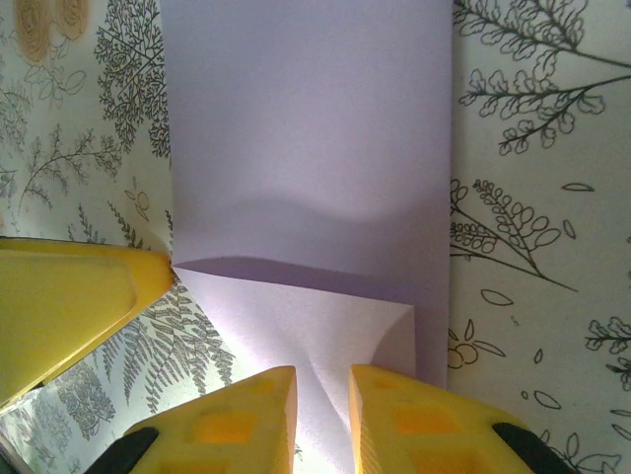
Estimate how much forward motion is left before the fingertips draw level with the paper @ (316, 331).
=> 2.1 cm
